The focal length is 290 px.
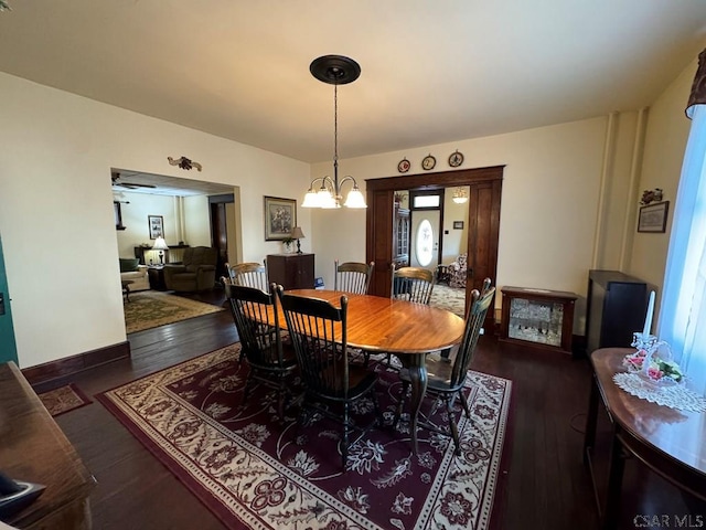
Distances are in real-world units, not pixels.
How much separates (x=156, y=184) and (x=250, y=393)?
518 centimetres

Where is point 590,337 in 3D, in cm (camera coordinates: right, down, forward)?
(252, 77, 306)

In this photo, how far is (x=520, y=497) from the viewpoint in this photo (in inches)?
61.1

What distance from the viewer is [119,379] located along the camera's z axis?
2748 millimetres

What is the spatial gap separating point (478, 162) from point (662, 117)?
1.72 meters

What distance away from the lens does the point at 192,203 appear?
8.07 m

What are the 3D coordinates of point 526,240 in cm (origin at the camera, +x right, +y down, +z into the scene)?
(225, -32, 374)

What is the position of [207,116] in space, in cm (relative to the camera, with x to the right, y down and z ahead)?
(-163, -167, 325)

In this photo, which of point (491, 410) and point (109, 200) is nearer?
point (491, 410)

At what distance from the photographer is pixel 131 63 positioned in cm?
223

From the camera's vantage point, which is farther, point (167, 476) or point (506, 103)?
point (506, 103)

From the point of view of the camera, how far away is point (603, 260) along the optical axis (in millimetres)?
3311

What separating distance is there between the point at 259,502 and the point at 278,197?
4262 millimetres

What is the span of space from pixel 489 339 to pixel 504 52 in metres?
3.13

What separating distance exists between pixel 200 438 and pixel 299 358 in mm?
915

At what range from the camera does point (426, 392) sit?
1.86m

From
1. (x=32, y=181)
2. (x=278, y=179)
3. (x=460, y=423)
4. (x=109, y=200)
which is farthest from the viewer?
(x=278, y=179)

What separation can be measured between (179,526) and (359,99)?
10.8ft

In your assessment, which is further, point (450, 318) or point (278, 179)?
point (278, 179)

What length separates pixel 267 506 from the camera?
1.51 metres

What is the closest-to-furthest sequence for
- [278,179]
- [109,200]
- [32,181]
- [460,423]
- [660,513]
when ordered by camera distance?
[660,513], [460,423], [32,181], [109,200], [278,179]

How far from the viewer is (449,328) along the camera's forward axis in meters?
2.03

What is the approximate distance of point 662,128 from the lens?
8.44 feet
